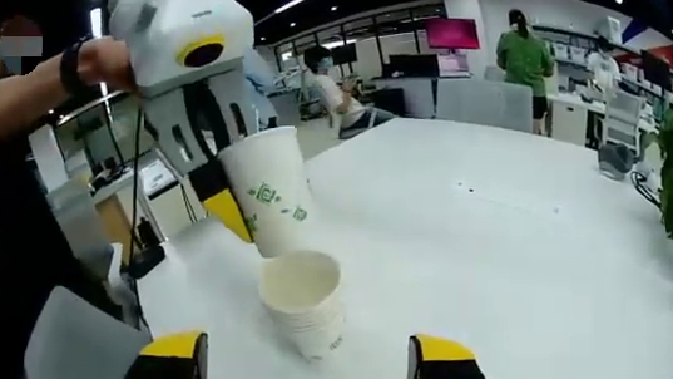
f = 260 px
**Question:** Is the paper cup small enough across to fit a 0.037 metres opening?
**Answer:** No

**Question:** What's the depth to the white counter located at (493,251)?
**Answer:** 0.318 metres

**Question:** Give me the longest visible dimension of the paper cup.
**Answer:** 0.086 metres

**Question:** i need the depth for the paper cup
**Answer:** 0.177 metres

